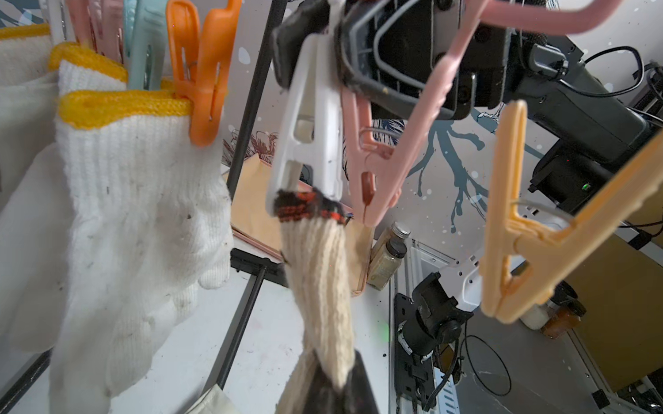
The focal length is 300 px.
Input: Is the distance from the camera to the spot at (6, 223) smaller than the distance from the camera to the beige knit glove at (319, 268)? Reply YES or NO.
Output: NO
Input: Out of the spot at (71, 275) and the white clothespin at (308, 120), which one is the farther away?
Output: the spot at (71, 275)
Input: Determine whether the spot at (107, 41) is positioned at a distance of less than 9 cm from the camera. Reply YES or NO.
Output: NO
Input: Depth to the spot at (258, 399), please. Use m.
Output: about 0.405 m
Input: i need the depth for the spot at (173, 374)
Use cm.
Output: about 38.6 cm
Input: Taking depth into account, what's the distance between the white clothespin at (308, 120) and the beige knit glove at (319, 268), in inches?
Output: about 1.8 in
